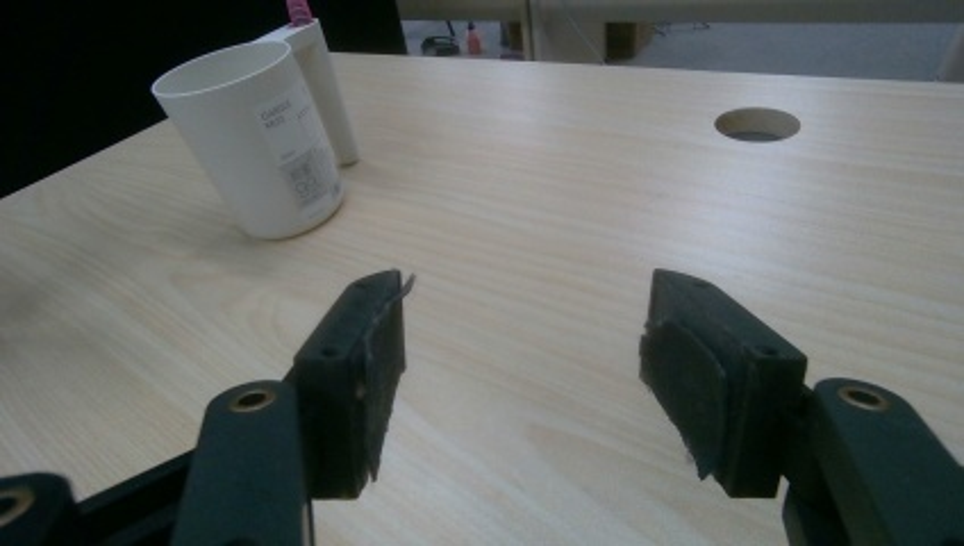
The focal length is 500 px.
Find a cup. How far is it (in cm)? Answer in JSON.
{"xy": [235, 101], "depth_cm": 24.8}
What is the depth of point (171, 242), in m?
0.33
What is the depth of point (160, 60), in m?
1.11
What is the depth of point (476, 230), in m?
0.28
